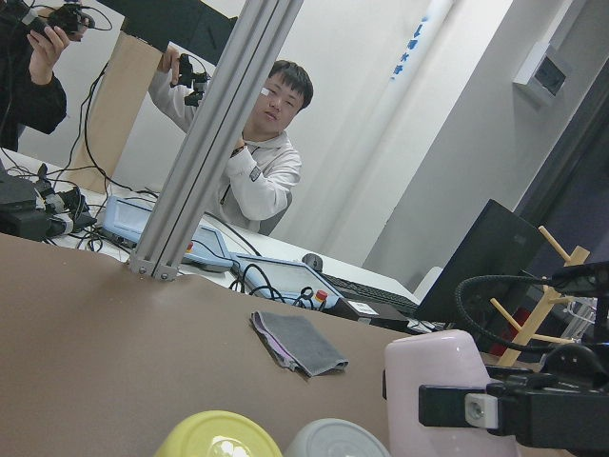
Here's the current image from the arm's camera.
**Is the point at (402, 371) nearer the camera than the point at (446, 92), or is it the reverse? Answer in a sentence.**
When the point at (402, 371) and the point at (446, 92) are compared by distance to the camera, the closer is the point at (402, 371).

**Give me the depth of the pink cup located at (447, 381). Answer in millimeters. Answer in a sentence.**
In this image, the depth of the pink cup located at (447, 381) is roughly 270 mm.

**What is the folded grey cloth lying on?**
The cloth is lying on the brown tabletop.

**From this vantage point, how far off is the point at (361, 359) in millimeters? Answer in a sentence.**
Relative to the camera, the point at (361, 359) sits at a depth of 745 mm.

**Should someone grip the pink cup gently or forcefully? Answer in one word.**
Gently

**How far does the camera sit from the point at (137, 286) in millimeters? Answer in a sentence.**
The camera sees the point at (137, 286) at a depth of 606 mm.

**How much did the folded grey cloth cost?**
Can't tell from the photo.

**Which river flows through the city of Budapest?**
The Danube flows through Budapest.

